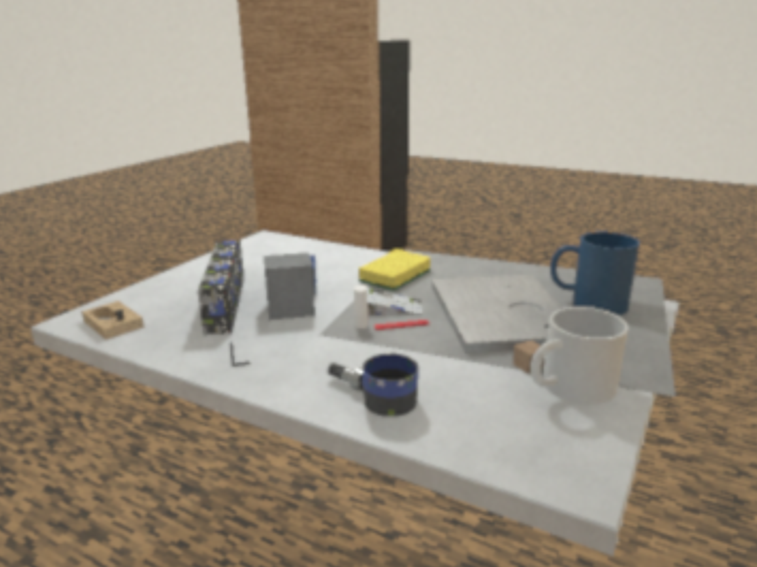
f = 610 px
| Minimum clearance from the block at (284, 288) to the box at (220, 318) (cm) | 4.2cm |
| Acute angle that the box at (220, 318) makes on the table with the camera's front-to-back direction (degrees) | 7 degrees |
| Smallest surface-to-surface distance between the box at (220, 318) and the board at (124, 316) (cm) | 8.5cm |
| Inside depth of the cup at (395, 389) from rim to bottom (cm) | 3.7cm |
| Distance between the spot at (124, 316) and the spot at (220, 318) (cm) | 14.2cm |
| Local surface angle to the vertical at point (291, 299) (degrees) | 0 degrees |
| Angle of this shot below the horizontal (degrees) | 22 degrees |
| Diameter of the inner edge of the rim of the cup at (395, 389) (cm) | 5.7cm |
